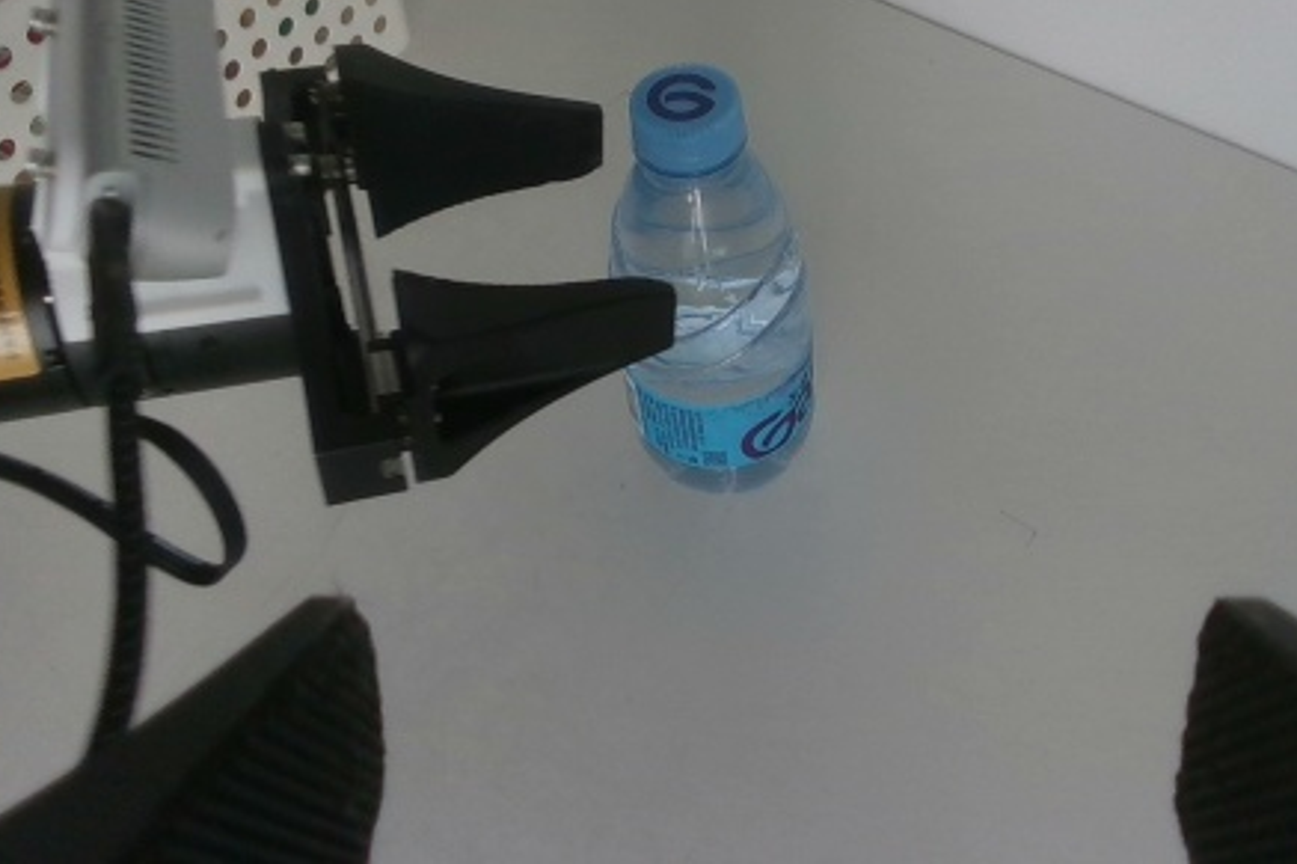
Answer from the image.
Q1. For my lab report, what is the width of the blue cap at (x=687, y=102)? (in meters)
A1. 0.030 m

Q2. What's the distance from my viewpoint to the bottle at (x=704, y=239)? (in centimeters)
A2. 39.6 cm

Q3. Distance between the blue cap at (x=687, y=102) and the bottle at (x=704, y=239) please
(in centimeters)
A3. 4.2 cm

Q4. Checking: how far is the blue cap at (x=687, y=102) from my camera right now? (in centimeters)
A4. 37.7 cm

